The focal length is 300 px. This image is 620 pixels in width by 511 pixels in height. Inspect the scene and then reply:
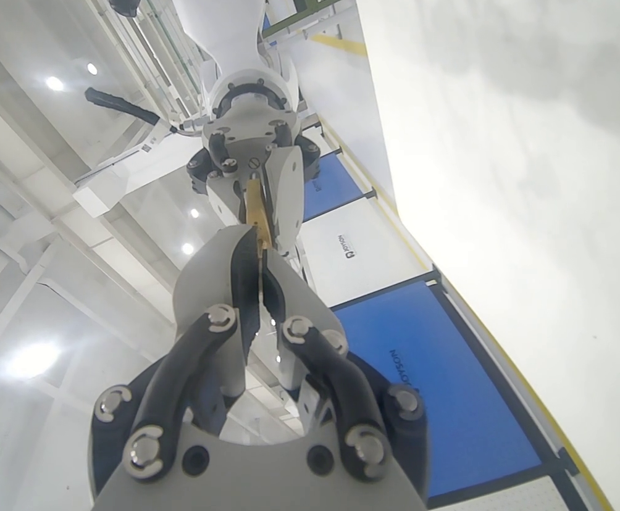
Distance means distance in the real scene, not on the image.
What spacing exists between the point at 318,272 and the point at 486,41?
289.5cm

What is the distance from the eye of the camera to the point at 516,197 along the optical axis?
0.348 metres

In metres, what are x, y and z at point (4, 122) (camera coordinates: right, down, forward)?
(-2.934, -1.295, 2.313)

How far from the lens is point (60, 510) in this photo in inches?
86.17

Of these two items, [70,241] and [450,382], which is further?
[70,241]

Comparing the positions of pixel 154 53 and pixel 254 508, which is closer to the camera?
pixel 254 508

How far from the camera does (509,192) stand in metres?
0.357

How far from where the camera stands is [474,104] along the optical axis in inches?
13.75

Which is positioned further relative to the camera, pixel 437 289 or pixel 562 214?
pixel 437 289

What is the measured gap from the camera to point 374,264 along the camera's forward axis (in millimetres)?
3019

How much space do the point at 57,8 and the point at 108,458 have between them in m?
5.611

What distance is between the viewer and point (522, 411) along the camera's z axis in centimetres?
187.2

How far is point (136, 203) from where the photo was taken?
4.254 meters

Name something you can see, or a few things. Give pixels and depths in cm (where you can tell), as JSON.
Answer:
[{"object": "padlock", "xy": [255, 211], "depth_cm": 14.3}, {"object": "thin key", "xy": [262, 260]}]

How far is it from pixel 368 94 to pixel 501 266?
2.576m

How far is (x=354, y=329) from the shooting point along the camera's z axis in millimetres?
2554

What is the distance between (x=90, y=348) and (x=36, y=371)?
628 millimetres

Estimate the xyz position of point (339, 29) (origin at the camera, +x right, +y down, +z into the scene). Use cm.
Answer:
(26.6, -198.1, 254.8)
